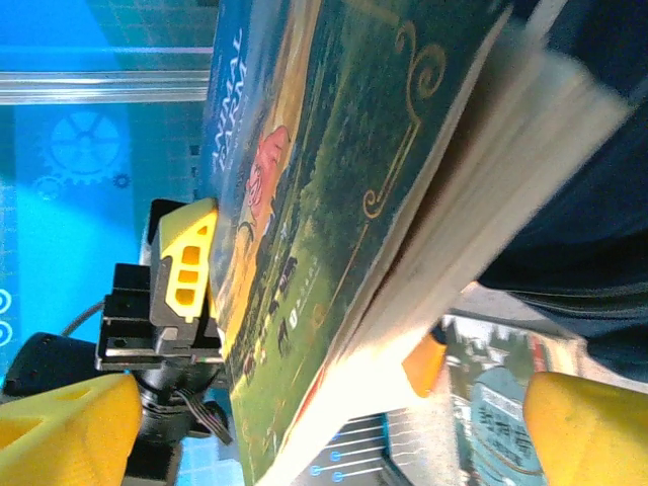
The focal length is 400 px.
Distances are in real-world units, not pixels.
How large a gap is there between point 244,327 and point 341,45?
0.332 ft

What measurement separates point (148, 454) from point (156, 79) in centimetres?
66.1

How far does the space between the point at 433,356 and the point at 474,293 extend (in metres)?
0.10

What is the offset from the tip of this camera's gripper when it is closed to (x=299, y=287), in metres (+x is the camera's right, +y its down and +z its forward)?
(-0.008, -0.024, 0.013)

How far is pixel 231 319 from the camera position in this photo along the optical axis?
16.5cm

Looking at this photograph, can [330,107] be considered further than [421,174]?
Yes

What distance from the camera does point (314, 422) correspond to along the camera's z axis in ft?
0.33

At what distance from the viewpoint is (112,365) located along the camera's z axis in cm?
21.4

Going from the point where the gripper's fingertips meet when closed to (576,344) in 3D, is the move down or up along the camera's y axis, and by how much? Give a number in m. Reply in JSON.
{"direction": "down", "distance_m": 0.028}

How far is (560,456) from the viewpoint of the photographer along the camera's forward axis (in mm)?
80

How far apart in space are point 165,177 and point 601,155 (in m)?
0.71

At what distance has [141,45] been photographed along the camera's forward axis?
0.65 metres

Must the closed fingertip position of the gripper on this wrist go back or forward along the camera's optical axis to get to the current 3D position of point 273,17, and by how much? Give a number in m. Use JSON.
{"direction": "forward", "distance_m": 0.040}

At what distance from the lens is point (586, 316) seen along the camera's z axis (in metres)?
0.18

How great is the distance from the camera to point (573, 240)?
188 mm

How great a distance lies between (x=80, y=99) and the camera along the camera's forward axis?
71.2 cm

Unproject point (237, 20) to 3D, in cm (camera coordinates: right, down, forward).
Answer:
(-3.9, -10.1, 17.6)

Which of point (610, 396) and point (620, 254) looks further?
point (620, 254)

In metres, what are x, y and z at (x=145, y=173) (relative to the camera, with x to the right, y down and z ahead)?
(-0.332, -0.135, 0.727)

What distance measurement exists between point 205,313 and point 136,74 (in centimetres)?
65.9

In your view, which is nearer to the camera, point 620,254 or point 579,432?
point 579,432

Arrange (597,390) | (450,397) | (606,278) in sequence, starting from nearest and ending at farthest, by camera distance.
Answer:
(597,390) < (606,278) < (450,397)

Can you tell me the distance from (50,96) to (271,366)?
0.81 m

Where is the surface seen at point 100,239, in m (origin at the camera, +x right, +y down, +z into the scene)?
(-0.400, -0.014, 0.701)

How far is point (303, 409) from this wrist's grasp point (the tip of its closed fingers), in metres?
0.01

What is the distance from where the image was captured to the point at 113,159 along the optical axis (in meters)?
0.72

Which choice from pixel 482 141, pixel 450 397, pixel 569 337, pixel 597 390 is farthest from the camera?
pixel 450 397
